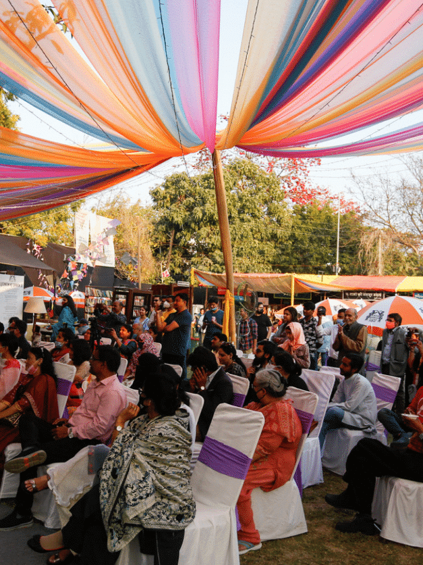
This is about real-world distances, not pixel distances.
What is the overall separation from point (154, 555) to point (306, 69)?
3.17 metres

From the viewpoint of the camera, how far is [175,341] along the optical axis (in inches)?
246

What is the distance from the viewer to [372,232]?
2770 centimetres

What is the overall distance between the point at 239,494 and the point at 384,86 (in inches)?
120

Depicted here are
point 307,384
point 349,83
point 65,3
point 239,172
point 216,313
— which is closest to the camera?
point 65,3

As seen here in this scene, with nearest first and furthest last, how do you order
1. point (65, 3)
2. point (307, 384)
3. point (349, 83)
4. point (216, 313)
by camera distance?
point (65, 3)
point (349, 83)
point (307, 384)
point (216, 313)

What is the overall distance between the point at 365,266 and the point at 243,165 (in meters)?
11.7

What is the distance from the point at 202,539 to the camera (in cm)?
264

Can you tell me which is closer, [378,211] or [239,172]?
[239,172]

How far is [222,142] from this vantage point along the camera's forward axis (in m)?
5.28

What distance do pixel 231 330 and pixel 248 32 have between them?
420 centimetres

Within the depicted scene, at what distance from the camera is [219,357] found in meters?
4.69

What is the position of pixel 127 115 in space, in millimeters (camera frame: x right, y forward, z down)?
(-694, 4482, -1384)

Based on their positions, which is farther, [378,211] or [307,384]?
[378,211]

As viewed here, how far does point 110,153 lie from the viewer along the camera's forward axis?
5099 mm

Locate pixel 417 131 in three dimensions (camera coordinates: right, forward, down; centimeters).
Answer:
(183, 487, -134)

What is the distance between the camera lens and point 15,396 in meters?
4.06

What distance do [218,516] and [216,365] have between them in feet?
4.97

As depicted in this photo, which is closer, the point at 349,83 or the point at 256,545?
the point at 256,545

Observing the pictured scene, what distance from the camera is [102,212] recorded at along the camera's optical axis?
26.6 metres

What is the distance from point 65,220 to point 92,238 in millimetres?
11651

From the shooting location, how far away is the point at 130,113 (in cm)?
447

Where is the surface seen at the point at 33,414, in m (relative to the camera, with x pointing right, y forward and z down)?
(-1.30, 3.92, 0.97)
